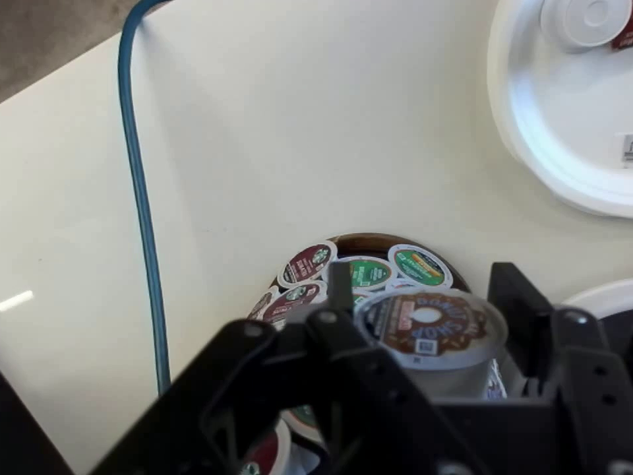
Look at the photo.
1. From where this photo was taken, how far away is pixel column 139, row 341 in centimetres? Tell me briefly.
From the viewpoint of this photo, pixel column 139, row 341 is 47.0 cm away.
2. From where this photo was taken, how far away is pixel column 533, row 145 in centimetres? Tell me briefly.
From the viewpoint of this photo, pixel column 533, row 145 is 34.4 cm away.
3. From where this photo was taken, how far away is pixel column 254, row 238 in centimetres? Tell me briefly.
From the viewpoint of this photo, pixel column 254, row 238 is 41.8 cm away.
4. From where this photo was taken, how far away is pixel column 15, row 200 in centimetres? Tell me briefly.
From the viewpoint of this photo, pixel column 15, row 200 is 44.4 cm away.
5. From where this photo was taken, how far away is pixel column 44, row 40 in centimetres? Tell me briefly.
From the viewpoint of this photo, pixel column 44, row 40 is 131.8 cm away.
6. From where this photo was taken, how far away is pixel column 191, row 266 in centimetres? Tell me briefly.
From the viewpoint of this photo, pixel column 191, row 266 is 43.4 cm away.
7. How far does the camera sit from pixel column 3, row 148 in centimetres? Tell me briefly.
The camera sees pixel column 3, row 148 at a depth of 43.1 cm.
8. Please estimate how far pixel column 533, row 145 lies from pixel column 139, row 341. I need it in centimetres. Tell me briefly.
Pixel column 533, row 145 and pixel column 139, row 341 sit about 38.7 cm from each other.
